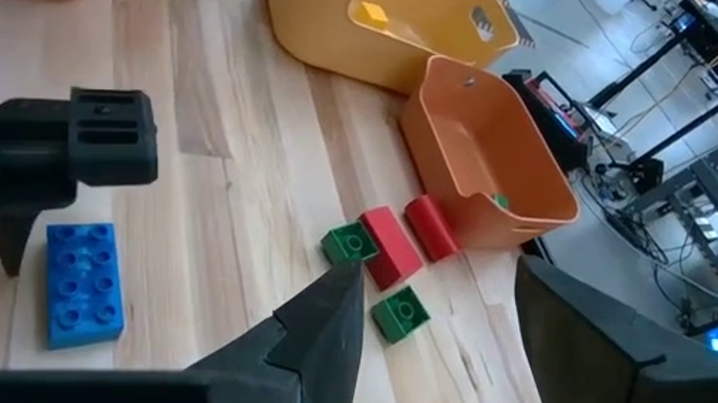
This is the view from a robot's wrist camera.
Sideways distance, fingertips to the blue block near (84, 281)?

left 6.9 in

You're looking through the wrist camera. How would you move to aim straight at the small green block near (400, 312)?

left 0.2 in, then down 5.8 in

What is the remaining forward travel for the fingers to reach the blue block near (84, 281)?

about 4.5 in

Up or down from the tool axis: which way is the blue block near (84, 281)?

down

